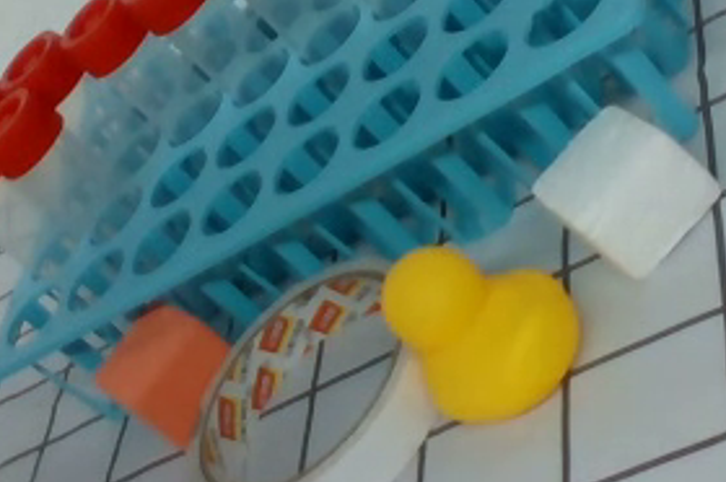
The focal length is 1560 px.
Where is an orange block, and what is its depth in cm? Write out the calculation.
Pixel: (162, 374)
Endpoints: (137, 415), (206, 324)
Apparent size = √((206 − 137)² + (415 − 324)²) = 114 px
True size ≈ 3.4 cm
Depth = focal length × true size ÷ apparent size = 1560 × 3.4 ÷ 114 = 46.5 cm
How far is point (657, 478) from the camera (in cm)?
35.3
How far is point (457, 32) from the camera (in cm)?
44.8
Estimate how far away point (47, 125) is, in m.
0.509
